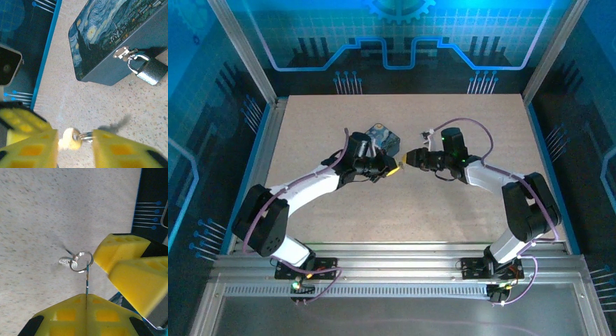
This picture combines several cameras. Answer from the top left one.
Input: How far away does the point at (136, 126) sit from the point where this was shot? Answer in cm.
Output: around 21.1 cm
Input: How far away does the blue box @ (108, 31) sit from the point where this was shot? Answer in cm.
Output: around 18.7 cm
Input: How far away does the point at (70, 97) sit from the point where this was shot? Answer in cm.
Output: around 38.4 cm
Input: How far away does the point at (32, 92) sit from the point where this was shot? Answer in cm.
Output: around 72.5 cm
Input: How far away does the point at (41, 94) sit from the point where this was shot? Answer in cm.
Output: around 59.1 cm
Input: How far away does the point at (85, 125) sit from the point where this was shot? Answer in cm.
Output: around 30.7 cm
